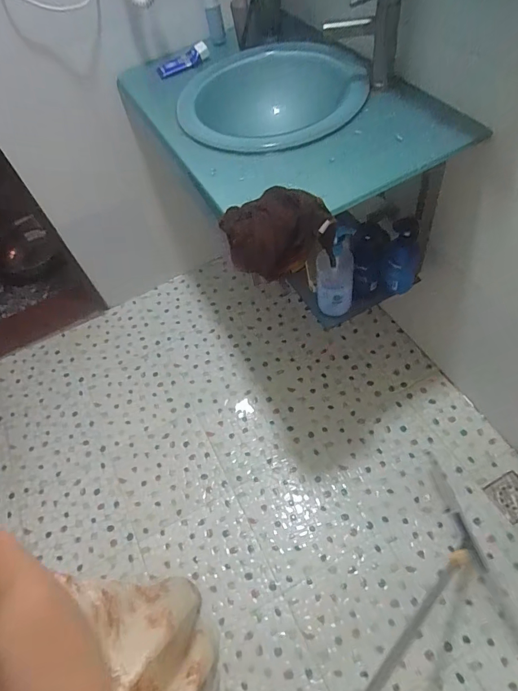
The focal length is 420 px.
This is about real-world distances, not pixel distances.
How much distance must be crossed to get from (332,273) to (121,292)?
3.429ft

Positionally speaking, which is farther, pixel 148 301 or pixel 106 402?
pixel 148 301

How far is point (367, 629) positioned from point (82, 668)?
0.913 meters

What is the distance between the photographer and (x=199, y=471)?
1276mm

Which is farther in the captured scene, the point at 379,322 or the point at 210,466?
the point at 379,322

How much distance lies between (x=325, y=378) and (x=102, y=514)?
0.805 metres

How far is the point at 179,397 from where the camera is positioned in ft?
4.696

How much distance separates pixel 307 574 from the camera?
3.605ft

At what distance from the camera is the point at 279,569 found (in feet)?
3.659

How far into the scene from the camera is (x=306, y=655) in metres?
0.991

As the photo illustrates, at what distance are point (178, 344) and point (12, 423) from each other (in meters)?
0.605

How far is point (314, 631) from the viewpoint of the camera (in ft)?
3.360

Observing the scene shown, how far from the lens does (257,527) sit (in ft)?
3.886

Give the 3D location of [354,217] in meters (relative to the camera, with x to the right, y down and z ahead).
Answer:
(0.219, -0.295, 0.969)

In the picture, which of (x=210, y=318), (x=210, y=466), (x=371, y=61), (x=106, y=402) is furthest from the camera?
(x=210, y=318)

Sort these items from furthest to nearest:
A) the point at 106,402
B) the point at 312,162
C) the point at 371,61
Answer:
the point at 106,402 > the point at 371,61 > the point at 312,162

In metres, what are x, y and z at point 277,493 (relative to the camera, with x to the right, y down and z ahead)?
(0.055, 0.429, 1.226)

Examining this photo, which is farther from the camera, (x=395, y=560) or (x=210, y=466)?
(x=210, y=466)

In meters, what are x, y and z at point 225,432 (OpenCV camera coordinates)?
(-0.107, 0.275, 1.341)

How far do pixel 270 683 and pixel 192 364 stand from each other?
3.052ft

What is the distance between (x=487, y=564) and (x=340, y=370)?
667mm

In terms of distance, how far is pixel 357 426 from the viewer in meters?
1.311

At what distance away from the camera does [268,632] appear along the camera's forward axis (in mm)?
1034
